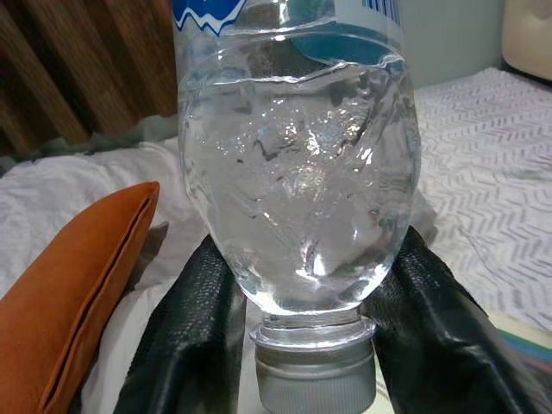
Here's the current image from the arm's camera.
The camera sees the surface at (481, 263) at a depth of 20 in.
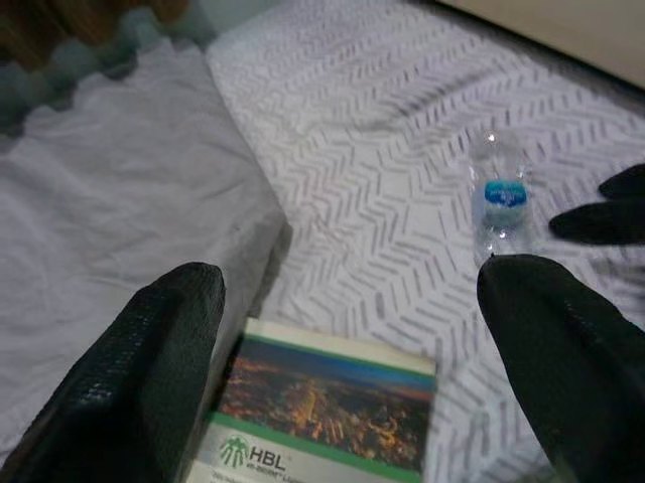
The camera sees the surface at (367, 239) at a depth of 19 in.
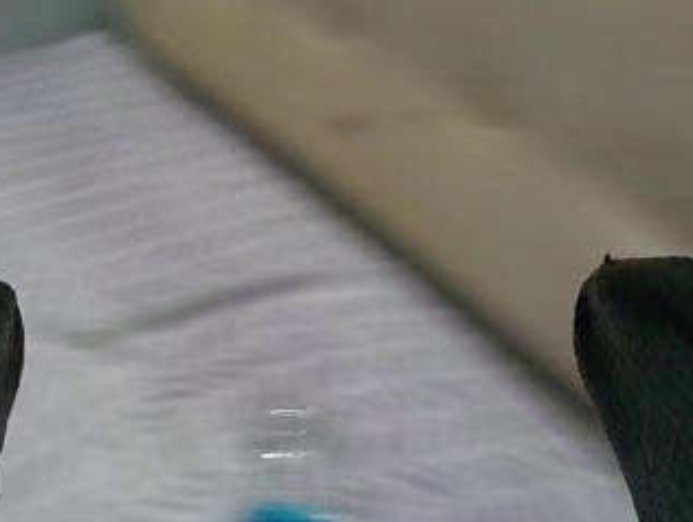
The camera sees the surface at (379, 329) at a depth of 28 in.
